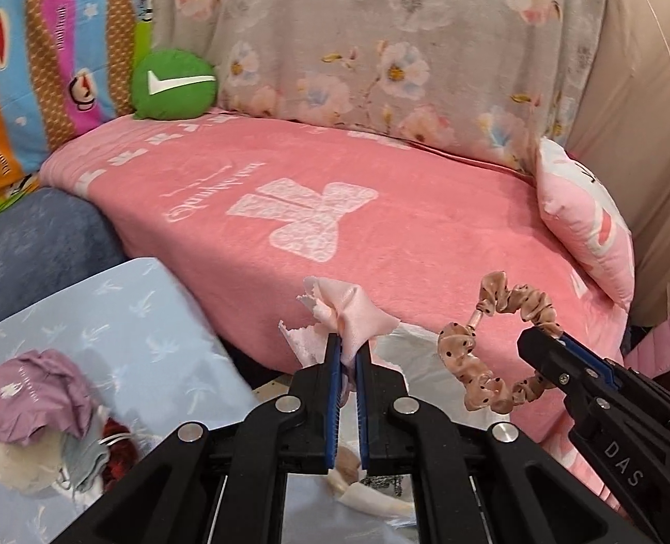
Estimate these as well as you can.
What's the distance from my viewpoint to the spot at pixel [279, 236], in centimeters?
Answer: ~49.2cm
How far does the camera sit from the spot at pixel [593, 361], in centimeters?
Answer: ~12.1cm
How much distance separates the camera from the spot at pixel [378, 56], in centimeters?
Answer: ~76.2cm
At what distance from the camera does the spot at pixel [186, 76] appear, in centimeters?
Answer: ~93.3cm
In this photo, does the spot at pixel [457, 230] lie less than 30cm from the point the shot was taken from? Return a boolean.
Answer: false
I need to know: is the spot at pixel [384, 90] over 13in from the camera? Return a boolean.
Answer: true
